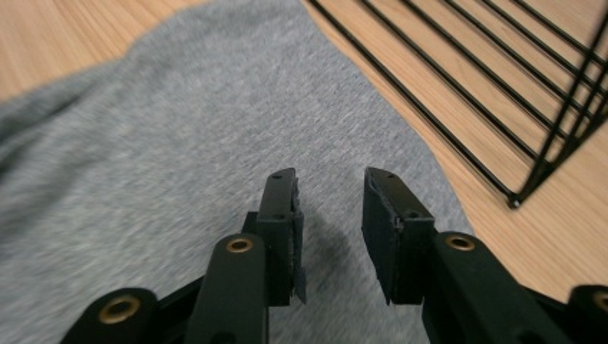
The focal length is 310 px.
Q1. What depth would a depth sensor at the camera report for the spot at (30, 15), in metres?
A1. 0.155

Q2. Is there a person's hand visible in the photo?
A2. No, there is no person's hand visible in the photo.

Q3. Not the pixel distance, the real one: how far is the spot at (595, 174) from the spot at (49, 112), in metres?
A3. 0.266

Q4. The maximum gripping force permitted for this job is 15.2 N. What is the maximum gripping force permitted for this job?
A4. 15.2 N

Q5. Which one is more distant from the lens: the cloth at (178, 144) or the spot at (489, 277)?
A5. cloth at (178, 144)

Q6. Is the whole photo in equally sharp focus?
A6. No, parts of the photo are blurred, notably towards the left side.

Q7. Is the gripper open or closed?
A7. The gripper is open, with a gap between its two fingers.

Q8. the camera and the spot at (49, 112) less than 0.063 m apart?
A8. No.

